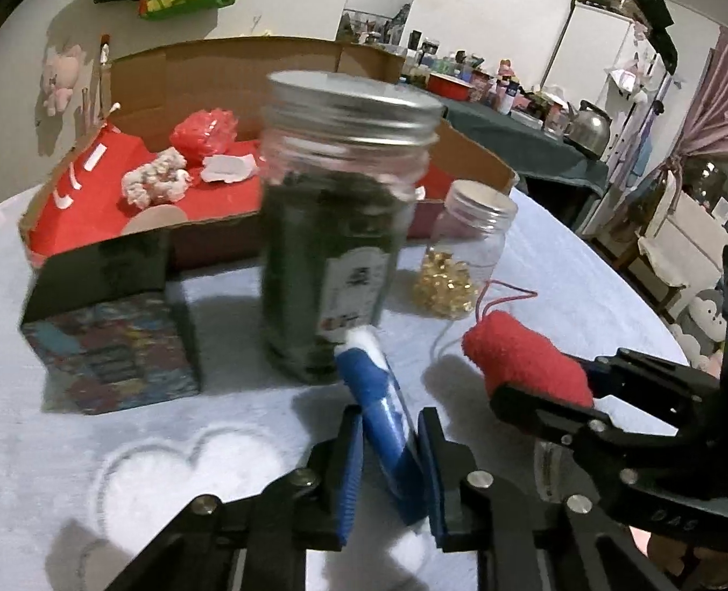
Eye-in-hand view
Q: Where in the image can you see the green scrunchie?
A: Not found.
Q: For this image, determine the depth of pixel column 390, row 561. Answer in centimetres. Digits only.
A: 9.6
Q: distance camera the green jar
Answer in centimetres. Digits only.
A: 9.9
